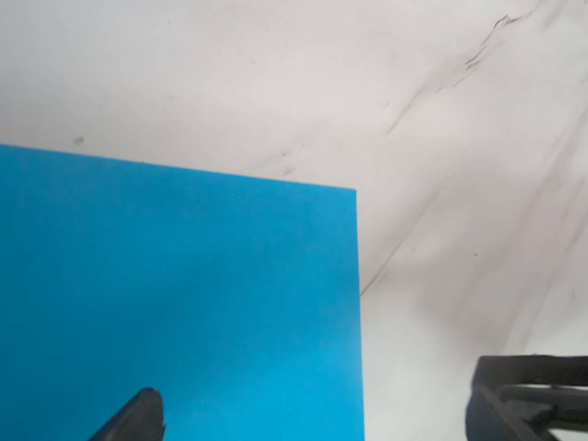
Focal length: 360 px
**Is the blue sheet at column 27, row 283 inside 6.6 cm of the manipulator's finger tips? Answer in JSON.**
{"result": false}

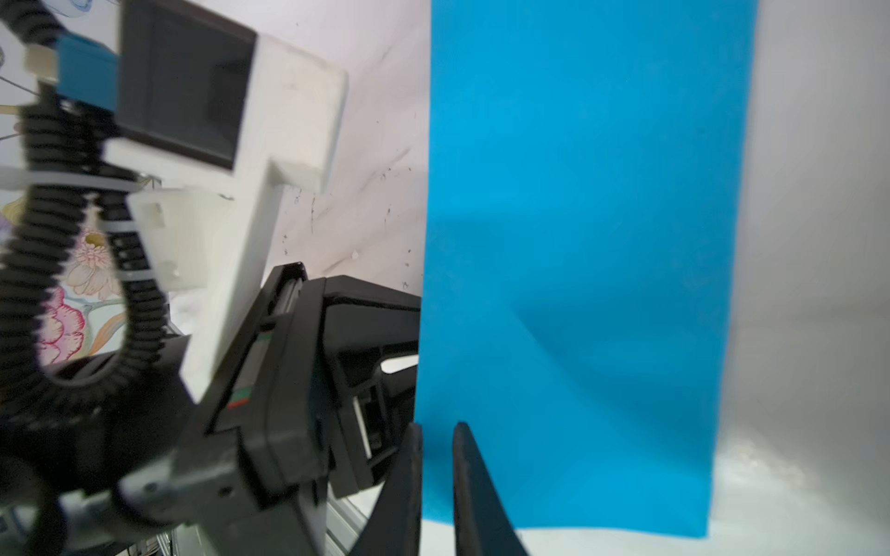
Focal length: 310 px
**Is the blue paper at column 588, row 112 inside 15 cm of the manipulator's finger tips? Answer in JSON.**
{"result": true}

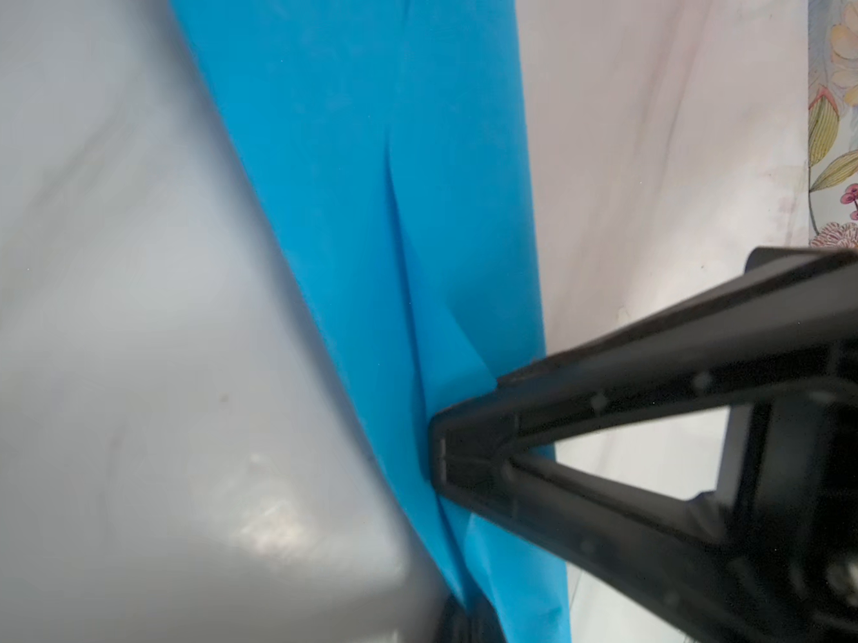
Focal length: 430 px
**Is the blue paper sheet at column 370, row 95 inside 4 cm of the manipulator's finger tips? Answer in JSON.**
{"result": false}

